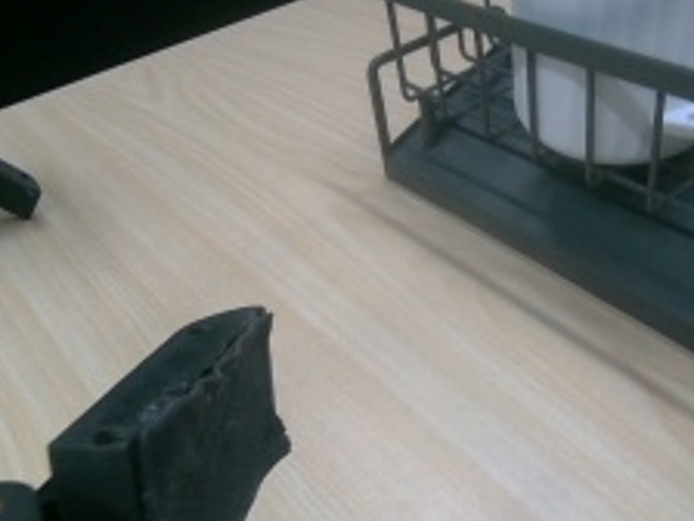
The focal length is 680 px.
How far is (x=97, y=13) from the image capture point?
962mm

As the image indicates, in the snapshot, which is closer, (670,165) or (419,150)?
(670,165)

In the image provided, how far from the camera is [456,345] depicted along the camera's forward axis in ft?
0.838

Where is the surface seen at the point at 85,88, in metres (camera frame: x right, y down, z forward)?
(-0.178, -0.119, 0.515)

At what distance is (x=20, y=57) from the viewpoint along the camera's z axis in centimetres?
91.2

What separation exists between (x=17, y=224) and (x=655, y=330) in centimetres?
32.3

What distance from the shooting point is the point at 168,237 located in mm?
350

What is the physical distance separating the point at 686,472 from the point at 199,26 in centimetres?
103.0

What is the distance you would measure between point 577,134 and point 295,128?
214 millimetres

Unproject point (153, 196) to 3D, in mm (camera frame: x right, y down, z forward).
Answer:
(-100, -33, 383)

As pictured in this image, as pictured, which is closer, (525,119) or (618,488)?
(618,488)

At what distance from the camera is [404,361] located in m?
0.255

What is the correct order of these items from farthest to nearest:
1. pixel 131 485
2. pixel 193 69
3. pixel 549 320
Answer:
pixel 193 69 → pixel 549 320 → pixel 131 485

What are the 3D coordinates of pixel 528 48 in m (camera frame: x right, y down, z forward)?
(0.062, -0.072, 0.225)

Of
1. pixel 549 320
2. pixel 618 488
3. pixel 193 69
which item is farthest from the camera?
pixel 193 69

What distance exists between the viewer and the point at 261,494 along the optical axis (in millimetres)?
223

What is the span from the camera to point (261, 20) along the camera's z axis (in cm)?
56.7

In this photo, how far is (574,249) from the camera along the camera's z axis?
261 mm

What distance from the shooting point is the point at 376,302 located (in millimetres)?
283

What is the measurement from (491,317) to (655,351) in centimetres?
6.4

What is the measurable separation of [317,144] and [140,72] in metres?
0.192

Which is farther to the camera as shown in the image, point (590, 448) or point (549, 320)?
point (549, 320)

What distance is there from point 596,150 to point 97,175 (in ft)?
0.945
